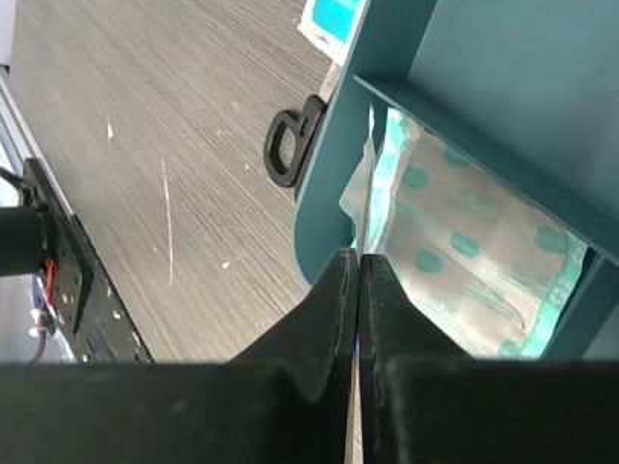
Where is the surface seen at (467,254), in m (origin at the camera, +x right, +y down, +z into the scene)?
(0.052, 0.007, 0.192)

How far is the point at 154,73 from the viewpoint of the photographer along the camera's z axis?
0.39m

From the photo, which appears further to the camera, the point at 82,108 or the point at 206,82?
the point at 82,108

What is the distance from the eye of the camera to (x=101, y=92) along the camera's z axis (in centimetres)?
47.0

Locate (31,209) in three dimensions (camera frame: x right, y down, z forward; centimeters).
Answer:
(-24.8, -2.1, 56.0)

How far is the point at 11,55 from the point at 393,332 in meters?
0.81

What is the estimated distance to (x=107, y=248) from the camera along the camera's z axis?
18.84 inches

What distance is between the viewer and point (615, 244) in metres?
0.14

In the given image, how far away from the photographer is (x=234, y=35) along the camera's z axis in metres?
0.31

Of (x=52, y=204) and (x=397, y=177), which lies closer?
(x=397, y=177)

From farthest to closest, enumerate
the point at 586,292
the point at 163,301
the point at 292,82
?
the point at 163,301 > the point at 292,82 > the point at 586,292

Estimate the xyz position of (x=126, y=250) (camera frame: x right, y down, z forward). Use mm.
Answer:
(-130, 12, 446)

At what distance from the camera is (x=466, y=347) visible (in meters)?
0.19

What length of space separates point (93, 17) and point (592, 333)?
0.45 metres

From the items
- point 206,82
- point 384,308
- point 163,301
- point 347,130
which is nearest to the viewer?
point 384,308

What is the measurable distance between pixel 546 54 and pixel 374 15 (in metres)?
0.06

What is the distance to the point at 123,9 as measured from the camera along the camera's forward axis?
42.7cm

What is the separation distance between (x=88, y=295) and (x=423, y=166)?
0.38m

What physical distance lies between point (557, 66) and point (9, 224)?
1.630 feet

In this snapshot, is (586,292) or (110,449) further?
(586,292)

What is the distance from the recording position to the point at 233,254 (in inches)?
12.77

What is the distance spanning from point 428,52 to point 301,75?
0.252 ft

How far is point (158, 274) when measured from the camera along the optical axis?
40.4 centimetres
